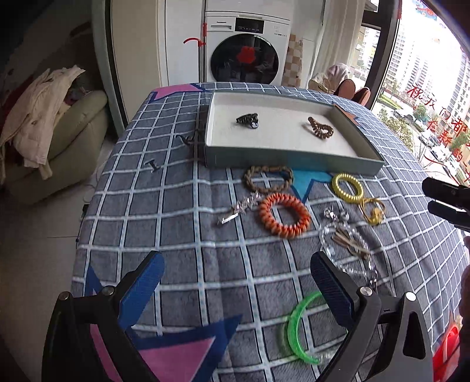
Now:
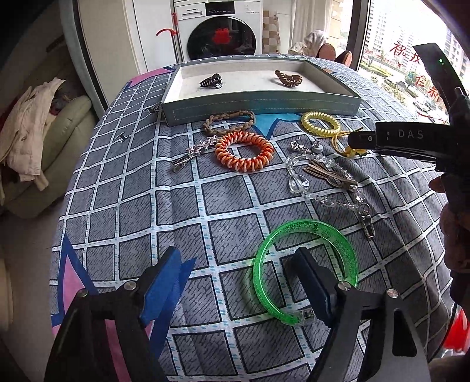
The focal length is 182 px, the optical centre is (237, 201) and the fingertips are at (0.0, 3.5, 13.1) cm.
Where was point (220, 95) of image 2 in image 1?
[265, 149]
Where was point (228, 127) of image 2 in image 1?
[269, 183]
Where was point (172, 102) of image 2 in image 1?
[217, 147]
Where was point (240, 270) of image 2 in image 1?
[278, 325]
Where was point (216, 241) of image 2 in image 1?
[260, 301]
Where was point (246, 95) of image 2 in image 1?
[287, 152]
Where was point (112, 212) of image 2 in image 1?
[148, 256]
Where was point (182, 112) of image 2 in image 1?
[225, 157]
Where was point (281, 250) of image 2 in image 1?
[309, 309]
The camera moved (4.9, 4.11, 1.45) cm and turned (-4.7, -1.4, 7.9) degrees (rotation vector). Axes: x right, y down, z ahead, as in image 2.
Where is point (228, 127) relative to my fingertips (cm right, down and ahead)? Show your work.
Match in image 1: (269, 183)
Lens distortion: small
Corrected for the turn = (269, 183) rotated by (4.7, 1.4, -7.9) degrees = (270, 163)
Shift in x = 270 - 228 = 42 px
Pixels from centre = 270 - 237 = 33 px
Depth = (focal length * move right - pixels from centre * move ahead) / shift = (182 * 4.9 - 33 * 1.45) / 42 = (891.8 - 47.85) / 42 = 843.95 / 42 = 20.1 cm
Right of the camera: about -1.0 cm
Down from the camera: about -8.7 cm
Offset = (right, down, depth) - fingertips = (-1.0, -8.7, 20.1) - (0.0, 3.5, 13.1) = (-1.0, -12.2, 7.0) cm
Is that point where the fingertips would close? no
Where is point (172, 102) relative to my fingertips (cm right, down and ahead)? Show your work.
Match in image 1: (217, 147)
Lens distortion: too large to triangulate
Estimated depth: about 18.2 cm
Right of the camera: about -7.7 cm
Down from the camera: about -11.6 cm
Offset = (right, down, depth) - fingertips = (-7.7, -11.6, 18.2) - (0.0, 3.5, 13.1) = (-7.7, -15.1, 5.1) cm
Is that point where the fingertips would close? no
